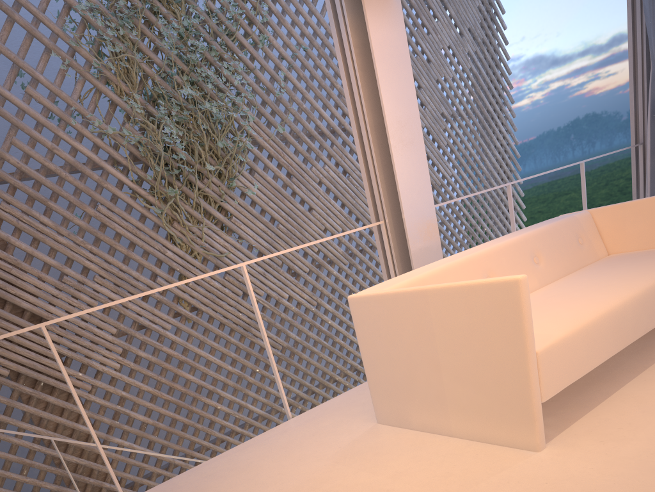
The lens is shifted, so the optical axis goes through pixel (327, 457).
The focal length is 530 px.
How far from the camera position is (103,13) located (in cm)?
245

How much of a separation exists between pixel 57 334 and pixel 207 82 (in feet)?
5.37

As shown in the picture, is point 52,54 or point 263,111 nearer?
point 52,54

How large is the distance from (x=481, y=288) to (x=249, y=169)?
2.62 meters

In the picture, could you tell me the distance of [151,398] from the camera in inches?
114

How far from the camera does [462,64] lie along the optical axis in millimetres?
4246

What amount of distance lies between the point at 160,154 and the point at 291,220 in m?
0.89

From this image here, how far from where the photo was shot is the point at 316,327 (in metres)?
3.55

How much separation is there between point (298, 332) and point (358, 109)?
191 centimetres

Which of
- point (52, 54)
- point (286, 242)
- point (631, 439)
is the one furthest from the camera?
point (286, 242)

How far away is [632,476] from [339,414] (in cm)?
87

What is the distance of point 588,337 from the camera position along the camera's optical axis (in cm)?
110

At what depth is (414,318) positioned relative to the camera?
1.17m

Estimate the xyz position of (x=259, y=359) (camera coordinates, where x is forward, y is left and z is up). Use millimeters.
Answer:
(3291, 426, 613)

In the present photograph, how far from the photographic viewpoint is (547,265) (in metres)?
1.54

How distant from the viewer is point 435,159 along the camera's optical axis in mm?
4161

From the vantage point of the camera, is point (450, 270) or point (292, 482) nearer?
point (292, 482)

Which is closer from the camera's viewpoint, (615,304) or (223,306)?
(615,304)

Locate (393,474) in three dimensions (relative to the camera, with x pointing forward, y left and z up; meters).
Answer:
(1.15, -0.14, -0.04)

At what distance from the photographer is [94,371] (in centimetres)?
402

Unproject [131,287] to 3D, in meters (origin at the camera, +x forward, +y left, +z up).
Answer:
(2.69, 1.00, 0.87)

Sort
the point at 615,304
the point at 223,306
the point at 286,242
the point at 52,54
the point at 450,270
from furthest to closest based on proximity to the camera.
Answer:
the point at 286,242 → the point at 223,306 → the point at 52,54 → the point at 450,270 → the point at 615,304

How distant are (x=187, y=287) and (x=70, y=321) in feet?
2.16
